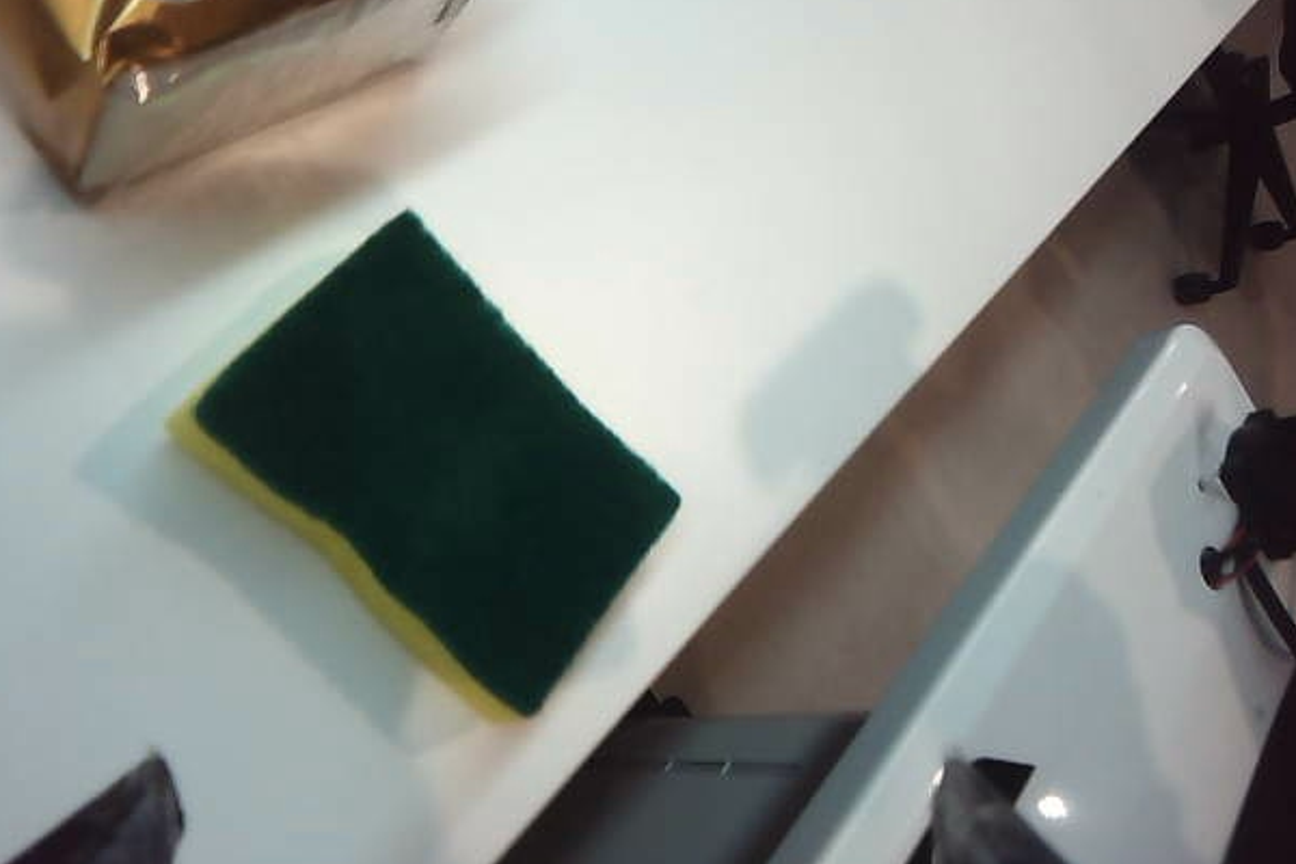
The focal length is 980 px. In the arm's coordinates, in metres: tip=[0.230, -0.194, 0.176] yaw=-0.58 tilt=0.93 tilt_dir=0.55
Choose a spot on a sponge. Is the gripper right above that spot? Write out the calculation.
Sponge: pixel (394, 422)
Going straight down, the gripper lands at: (264, 739)
Offset right in the image ≈ 0.012 m
Offset up in the image ≈ 0.068 m
Image right, in the arm's axes = (cos(yaw), sin(yaw)) = (cos(-0.58), sin(-0.58)) = (0.836, -0.548)
Image up, in the arm's axes = (-sin(yaw), cos(yaw)) = (0.548, 0.836)
Move = offset right × image right + offset up × image up = 0.012 × (0.836, -0.548) + 0.068 × (0.548, 0.836) = (0.047, 0.050) m
New position = tip + move = (0.230, -0.194) + (0.047, 0.050) = (0.277, -0.144) m
Length of the move = √(0.047² + 0.050²) = 0.069 m
Lined up (within 0.02 m)? 0.069 ≥ 0.02, so no
